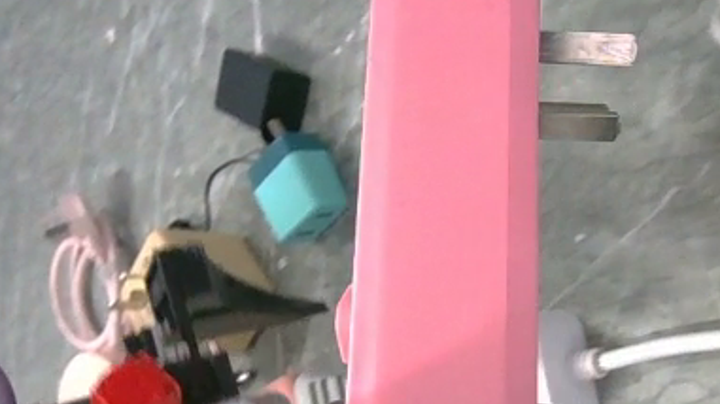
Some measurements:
| the teal adapter near x=297, y=182 grip opening | 5 centimetres |
